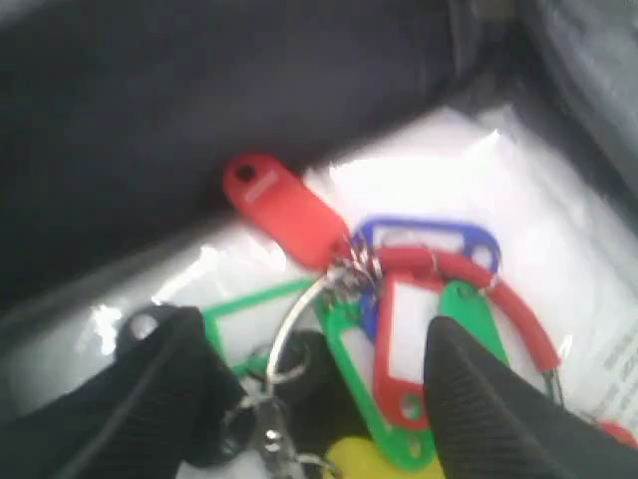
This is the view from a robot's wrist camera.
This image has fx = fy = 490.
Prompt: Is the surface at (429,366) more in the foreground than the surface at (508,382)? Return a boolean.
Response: false

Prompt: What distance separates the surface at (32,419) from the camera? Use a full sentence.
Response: In camera coordinates, the surface at (32,419) has a depth of 69 millimeters.

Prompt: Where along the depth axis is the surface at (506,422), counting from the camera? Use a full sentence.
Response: The surface at (506,422) appears at a camera distance of 77 millimeters.

